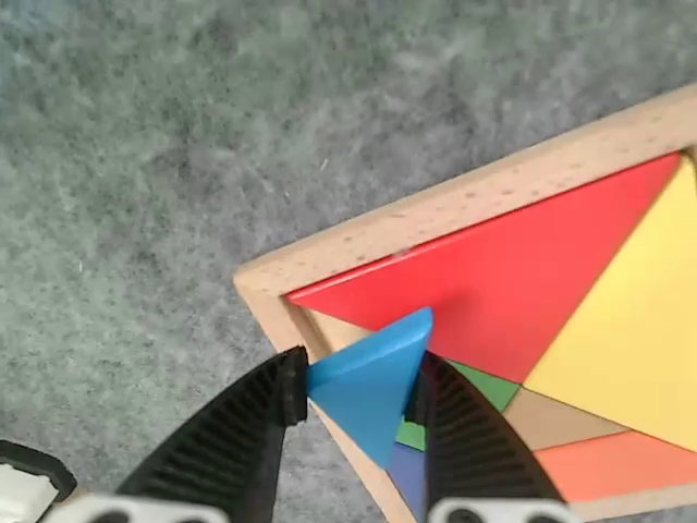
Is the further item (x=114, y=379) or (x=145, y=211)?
(x=114, y=379)

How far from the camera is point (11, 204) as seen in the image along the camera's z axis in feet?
0.452

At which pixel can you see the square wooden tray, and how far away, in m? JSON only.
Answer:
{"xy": [457, 213], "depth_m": 0.115}

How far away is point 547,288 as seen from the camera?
0.123 metres

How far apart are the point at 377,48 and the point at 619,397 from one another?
0.113m

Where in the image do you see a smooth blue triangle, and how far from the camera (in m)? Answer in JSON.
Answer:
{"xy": [368, 387], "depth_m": 0.115}

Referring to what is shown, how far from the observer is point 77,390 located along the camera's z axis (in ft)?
0.576

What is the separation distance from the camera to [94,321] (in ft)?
0.516

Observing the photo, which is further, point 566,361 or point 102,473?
point 102,473

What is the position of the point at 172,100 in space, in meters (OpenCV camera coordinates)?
(-0.045, -0.038, 0.118)

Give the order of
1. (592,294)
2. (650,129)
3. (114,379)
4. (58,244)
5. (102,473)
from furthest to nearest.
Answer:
1. (102,473)
2. (114,379)
3. (58,244)
4. (592,294)
5. (650,129)

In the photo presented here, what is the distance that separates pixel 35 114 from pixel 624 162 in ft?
0.459

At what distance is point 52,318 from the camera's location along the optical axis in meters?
0.159

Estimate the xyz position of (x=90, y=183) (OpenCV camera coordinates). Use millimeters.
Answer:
(-72, -21, 132)

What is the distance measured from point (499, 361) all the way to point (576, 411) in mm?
29

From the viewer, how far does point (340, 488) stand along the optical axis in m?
0.190

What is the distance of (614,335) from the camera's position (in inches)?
5.02

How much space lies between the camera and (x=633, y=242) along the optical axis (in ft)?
0.373

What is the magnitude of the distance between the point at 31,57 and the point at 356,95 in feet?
0.255
